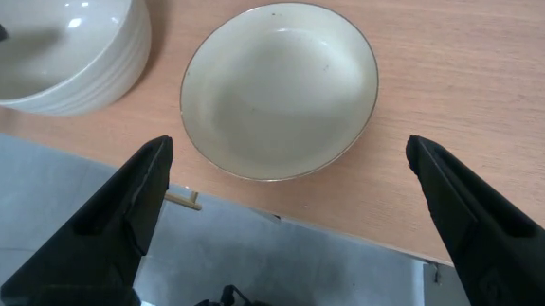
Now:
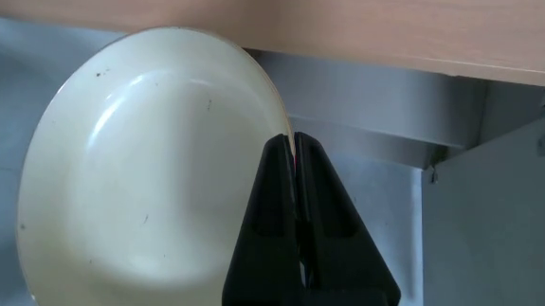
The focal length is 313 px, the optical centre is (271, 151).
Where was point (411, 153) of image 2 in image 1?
hidden
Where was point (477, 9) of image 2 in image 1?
[510, 178]
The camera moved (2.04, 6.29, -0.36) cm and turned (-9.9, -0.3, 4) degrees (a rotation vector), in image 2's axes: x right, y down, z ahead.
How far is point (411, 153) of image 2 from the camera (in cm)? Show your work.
Match in image 1: hidden, so can't triangulate
Depth by eye ≈ 74.8 cm
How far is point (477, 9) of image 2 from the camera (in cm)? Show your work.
Match in image 1: (510, 178)
Lens distortion: small
Without the rotation = (510, 178) rotated by (9.9, 0.3, -4) degrees = (513, 107)
Disparity in y = 107 - 9 = 98 px
Pixels from centre = 107 - 151 = -44 px
Depth = (focal length * move down - pixels from centre * move ahead) / disparity = (313 * 6.29 - (-44) * (-0.36)) / 98 = (1968.77 - 15.84) / 98 = 1952.93 / 98 = 19.9 cm
